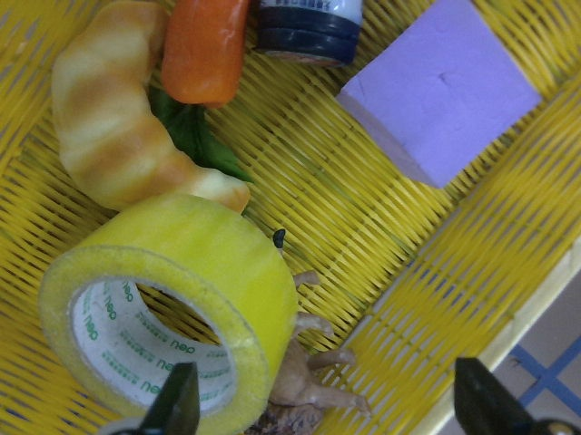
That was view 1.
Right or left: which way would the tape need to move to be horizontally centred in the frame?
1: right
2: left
1: right
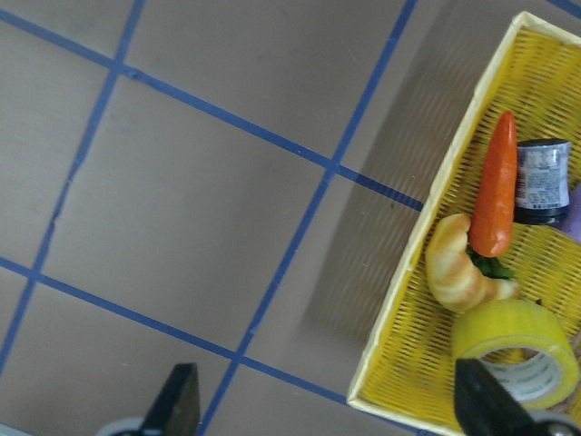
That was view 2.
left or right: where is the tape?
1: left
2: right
2: right
